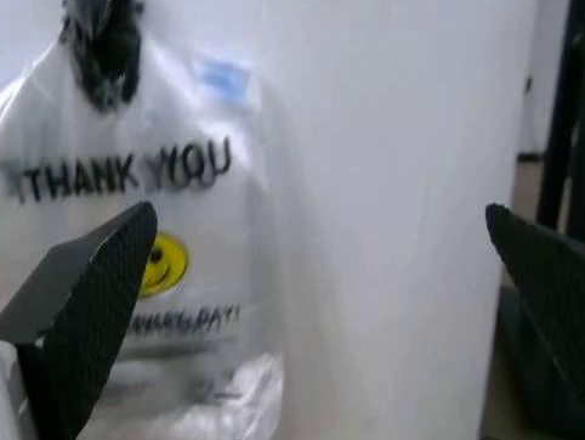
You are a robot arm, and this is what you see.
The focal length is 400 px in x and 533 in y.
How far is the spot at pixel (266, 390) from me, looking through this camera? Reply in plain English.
454 millimetres, roughly.
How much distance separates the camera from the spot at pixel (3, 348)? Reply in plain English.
About 66 millimetres.
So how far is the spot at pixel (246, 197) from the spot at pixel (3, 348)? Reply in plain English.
I get 373 millimetres.
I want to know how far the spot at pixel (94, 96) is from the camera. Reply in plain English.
Approximately 416 millimetres.
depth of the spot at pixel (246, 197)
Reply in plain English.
About 437 millimetres from the camera.
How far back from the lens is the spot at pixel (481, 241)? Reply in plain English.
Depth: 535 millimetres.
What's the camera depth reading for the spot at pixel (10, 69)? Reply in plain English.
427 millimetres, roughly.
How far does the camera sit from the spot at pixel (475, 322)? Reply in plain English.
564 millimetres.
